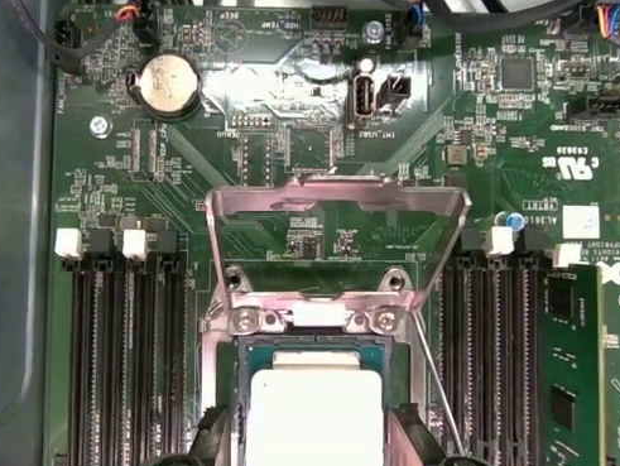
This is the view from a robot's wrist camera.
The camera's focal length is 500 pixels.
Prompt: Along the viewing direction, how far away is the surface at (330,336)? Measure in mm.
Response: ~168 mm

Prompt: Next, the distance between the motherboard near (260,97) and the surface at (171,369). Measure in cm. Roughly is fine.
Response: ~10 cm

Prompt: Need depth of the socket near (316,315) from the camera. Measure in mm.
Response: ~167 mm

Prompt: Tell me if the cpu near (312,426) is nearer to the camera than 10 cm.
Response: No

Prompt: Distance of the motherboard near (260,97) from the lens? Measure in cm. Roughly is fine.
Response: ~17 cm

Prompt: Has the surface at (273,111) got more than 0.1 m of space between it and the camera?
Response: Yes

